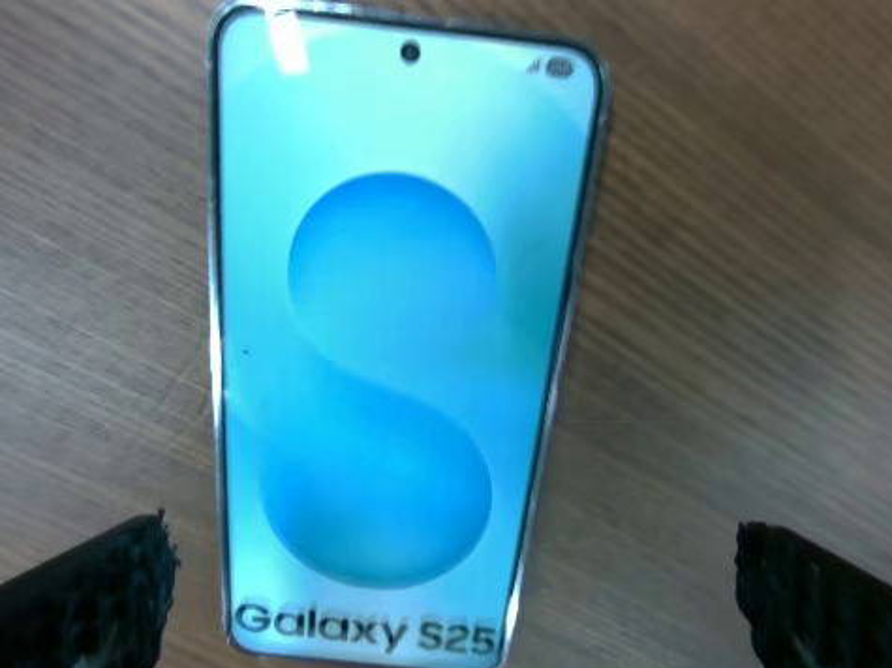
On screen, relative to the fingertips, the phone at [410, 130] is higher.
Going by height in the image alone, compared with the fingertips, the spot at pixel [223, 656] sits lower.
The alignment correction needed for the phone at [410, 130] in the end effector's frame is 1.0 cm to the left and 5.7 cm up.
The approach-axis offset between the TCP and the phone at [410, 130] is 4.6 cm.
